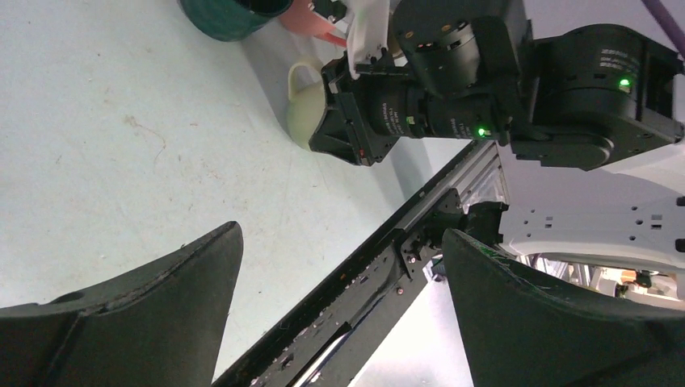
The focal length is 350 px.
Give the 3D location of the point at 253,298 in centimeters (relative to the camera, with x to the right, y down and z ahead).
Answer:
(-10.4, 11.8, 39.4)

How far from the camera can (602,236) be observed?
389mm

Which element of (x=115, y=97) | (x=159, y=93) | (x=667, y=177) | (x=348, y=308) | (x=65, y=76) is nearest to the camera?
(x=667, y=177)

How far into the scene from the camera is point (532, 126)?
0.724 ft

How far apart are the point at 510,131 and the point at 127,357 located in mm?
240

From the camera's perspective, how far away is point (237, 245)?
14.6 centimetres

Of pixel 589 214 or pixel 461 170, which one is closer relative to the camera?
pixel 589 214

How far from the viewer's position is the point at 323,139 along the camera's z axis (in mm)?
374

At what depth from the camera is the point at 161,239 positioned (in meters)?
0.33

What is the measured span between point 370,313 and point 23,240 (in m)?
0.40

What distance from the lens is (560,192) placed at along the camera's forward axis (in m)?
0.75

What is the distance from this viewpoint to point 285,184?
1.391 feet

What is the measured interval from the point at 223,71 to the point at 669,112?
1.224 ft

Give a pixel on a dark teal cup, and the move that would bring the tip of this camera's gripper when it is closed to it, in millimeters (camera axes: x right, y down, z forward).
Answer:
[230,16], offset (-102, -180, 164)

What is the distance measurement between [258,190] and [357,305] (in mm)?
227

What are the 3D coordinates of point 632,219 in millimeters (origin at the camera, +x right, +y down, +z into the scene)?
(313, 27, 373)

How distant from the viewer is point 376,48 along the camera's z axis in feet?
0.95

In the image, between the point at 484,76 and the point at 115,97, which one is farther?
the point at 115,97
